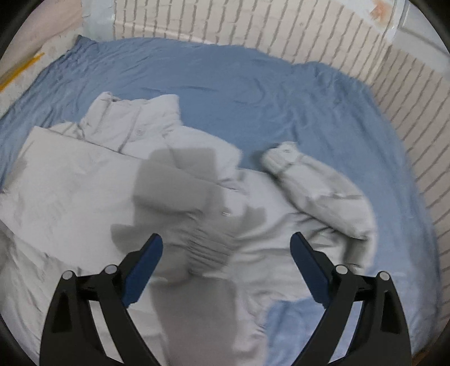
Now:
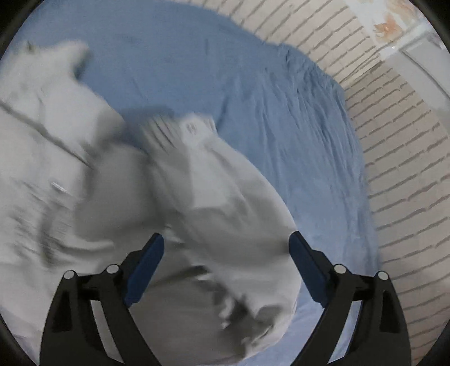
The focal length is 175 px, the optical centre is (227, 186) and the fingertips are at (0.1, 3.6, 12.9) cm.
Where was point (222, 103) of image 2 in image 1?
[292, 130]
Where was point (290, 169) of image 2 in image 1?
[348, 169]
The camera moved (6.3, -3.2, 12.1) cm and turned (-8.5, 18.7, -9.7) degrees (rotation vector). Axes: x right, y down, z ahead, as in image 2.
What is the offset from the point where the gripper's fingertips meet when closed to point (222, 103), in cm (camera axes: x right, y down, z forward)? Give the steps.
Same point in image 1: (292, 130)
Lens distortion: too large to triangulate
Estimated depth ≈ 30.2 cm
Right of the camera ≈ -0.9 cm
Down from the camera ≈ -15.6 cm
Offset = (right, down, depth) - fingertips = (-0.9, -15.6, 30.2) - (0.1, 3.6, 12.9) = (-1.0, -19.2, 17.3) cm
Between the fingers? no
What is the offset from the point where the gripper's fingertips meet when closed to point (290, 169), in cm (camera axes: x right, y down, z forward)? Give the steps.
Same point in image 1: (348, 169)
Lens distortion: too large to triangulate
Estimated depth ≈ 34.1 cm
Right of the camera ≈ 12.8 cm
Down from the camera ≈ -3.5 cm
Offset = (right, down, depth) - fingertips = (12.8, -3.5, 34.1) - (0.1, 3.6, 12.9) = (12.7, -7.1, 21.2) cm
Between the fingers? no
